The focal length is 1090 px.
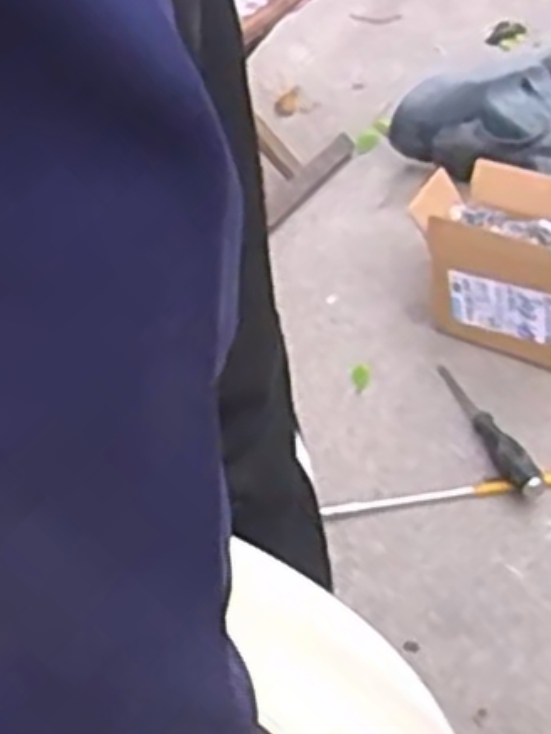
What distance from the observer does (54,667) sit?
0.574 ft

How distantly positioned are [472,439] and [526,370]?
0.12 m

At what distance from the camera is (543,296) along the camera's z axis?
3.599ft

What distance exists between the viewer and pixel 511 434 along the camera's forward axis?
43.36 inches

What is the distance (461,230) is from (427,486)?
26.9 cm

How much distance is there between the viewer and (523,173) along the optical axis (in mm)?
1179

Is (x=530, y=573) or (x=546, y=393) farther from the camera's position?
(x=546, y=393)

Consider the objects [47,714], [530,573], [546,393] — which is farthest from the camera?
[546,393]

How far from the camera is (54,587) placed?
16.5 centimetres

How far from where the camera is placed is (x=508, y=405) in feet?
3.70

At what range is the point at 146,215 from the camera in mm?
141

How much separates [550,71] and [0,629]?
146.7 centimetres

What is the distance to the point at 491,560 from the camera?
1010 millimetres

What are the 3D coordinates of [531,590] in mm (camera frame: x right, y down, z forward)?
(232, 201, 989)

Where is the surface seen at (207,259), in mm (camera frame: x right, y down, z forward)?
(-10, -15, 154)

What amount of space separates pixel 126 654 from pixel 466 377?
100.8 cm

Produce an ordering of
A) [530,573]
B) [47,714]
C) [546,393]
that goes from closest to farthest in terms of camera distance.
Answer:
[47,714], [530,573], [546,393]

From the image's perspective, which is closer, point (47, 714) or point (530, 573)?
point (47, 714)

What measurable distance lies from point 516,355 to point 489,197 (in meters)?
0.18

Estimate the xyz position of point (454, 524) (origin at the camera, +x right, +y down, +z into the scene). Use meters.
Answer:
(0.170, 0.149, 1.036)

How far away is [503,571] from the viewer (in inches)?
39.47
